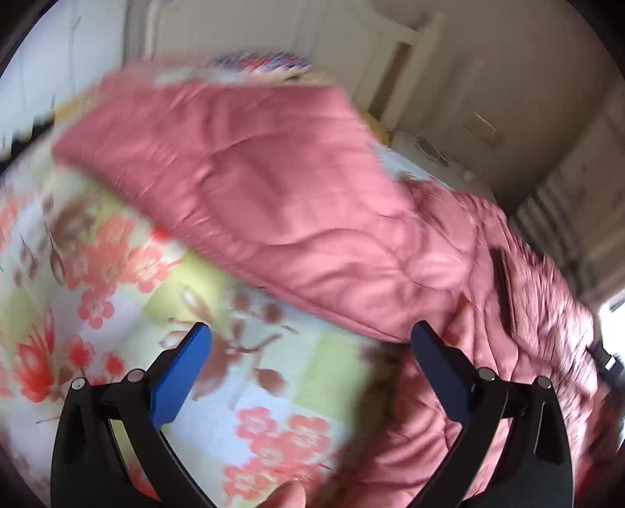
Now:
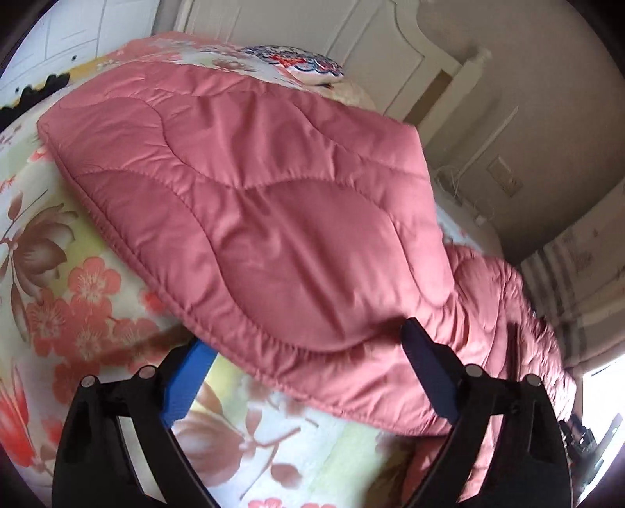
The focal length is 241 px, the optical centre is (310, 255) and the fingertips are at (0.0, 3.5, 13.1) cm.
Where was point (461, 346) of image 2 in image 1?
[422, 253]
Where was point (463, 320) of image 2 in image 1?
[420, 230]
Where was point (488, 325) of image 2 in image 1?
[461, 245]
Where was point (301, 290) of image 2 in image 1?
[254, 201]
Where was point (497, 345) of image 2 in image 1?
[479, 266]
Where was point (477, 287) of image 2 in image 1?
[440, 211]
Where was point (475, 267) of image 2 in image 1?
[438, 196]
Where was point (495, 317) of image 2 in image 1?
[469, 239]
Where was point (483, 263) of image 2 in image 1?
[448, 194]
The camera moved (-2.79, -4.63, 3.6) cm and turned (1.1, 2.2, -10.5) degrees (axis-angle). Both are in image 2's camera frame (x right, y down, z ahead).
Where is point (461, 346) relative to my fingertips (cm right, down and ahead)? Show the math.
Same point in image 1: (422, 253)
Lens distortion: too large to triangulate
Depth by eye ≈ 14.7 cm
Right of the camera ≈ 11.5 cm
Down from the camera ≈ 6.9 cm
From the fingertips = (right, down, depth) - fingertips = (11.5, 6.9, 14.7) - (0.0, 3.5, 13.1) = (11.5, 3.4, 1.6) cm
Between the fingers? no
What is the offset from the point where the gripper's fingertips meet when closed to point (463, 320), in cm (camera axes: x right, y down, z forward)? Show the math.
Same point in image 1: (420, 230)
Lens distortion: too large to triangulate
Depth by eye ≈ 15.8 cm
Right of the camera ≈ 12.2 cm
Down from the camera ≈ 5.1 cm
From the fingertips = (right, down, depth) - fingertips = (12.2, 5.1, 15.8) - (0.0, 3.5, 13.1) = (12.2, 1.6, 2.7) cm
Between the fingers? no
